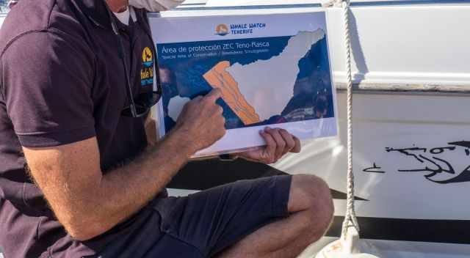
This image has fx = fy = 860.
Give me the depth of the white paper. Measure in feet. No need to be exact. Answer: 6
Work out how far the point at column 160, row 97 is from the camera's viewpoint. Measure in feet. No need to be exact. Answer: 6
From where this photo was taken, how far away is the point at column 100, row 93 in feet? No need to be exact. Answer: 5
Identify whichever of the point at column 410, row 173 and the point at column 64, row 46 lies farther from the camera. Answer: point at column 410, row 173
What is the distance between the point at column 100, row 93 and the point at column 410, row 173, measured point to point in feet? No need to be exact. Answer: 3
